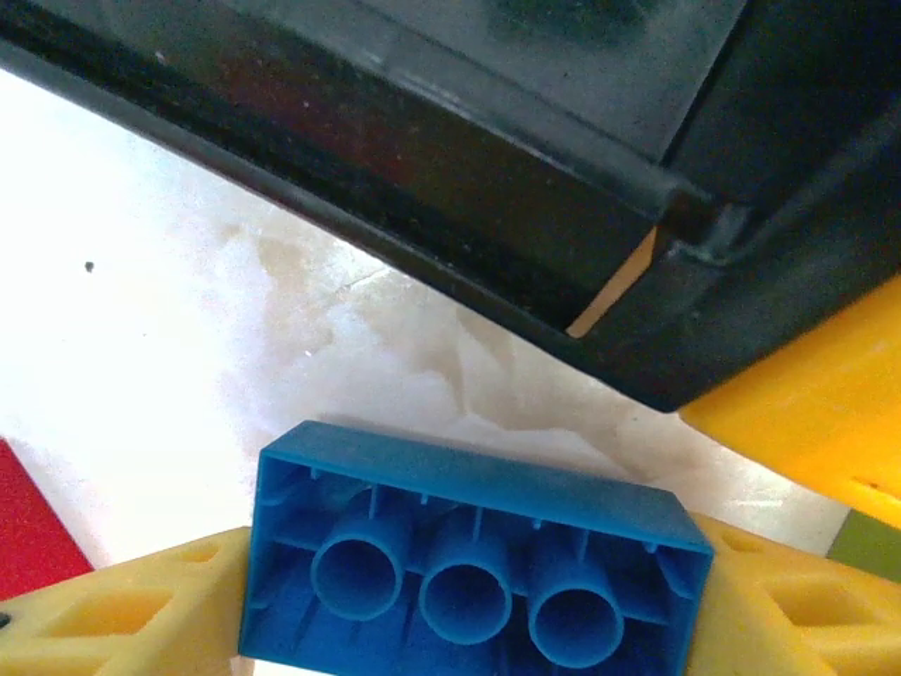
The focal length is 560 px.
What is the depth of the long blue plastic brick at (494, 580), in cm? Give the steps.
Actual size ≈ 6.0 cm
Endpoints: (253, 534), (694, 619)
Apparent size = √((694 - 253)² + (619 - 534)²) = 449 px
Distance from the camera = focal length × actual size / apparent size = 560 × 6.0 / 449 = 7.5 cm
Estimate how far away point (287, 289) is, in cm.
9.8
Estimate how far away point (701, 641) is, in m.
0.07
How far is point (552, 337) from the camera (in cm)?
6.3
